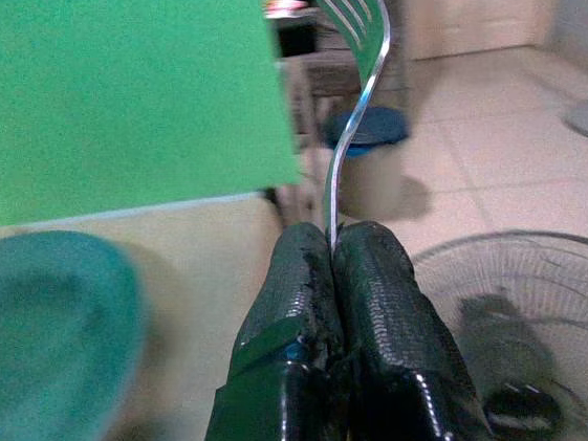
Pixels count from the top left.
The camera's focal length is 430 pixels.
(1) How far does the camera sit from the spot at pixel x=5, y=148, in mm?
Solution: 319mm
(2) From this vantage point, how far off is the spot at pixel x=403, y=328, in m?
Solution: 0.062m
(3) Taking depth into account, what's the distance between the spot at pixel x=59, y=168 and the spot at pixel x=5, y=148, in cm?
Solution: 3.9cm
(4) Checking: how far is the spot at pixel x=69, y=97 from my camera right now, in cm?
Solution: 29.2cm
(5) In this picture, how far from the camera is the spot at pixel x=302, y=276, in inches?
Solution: 2.9in
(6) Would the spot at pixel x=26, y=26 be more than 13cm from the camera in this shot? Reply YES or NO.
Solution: YES
